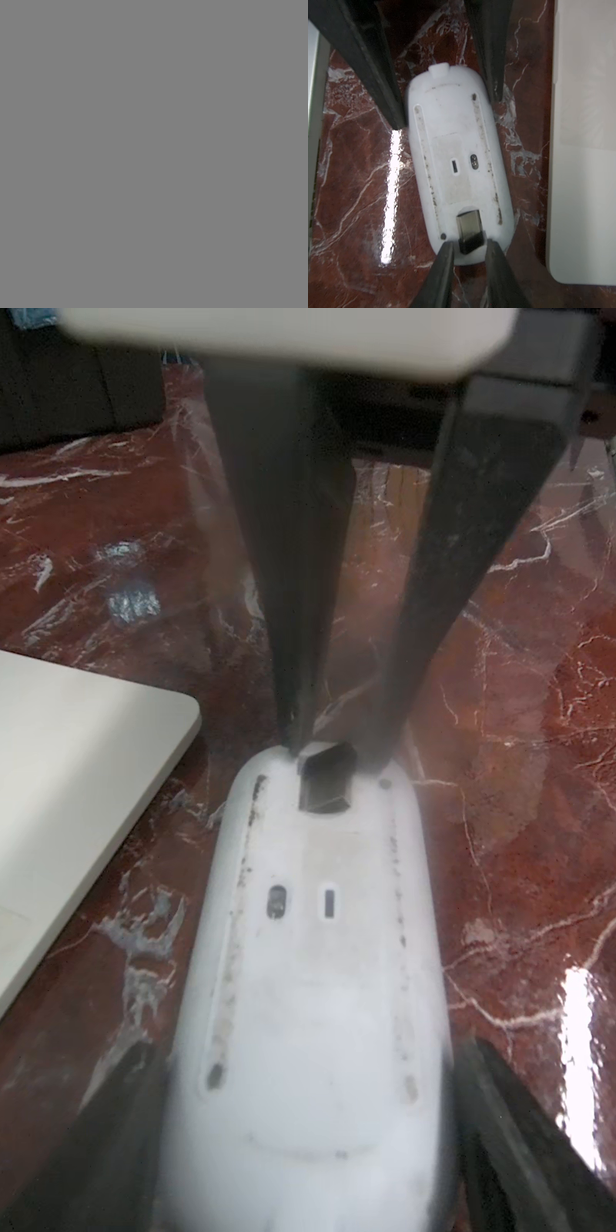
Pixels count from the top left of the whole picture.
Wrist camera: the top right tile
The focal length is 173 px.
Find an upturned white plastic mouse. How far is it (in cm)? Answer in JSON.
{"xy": [456, 148], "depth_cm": 9.8}
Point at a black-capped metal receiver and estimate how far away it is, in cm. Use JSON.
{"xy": [469, 227], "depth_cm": 9.6}
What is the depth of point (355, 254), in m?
0.11
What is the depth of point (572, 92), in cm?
12.6
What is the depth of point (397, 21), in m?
0.13
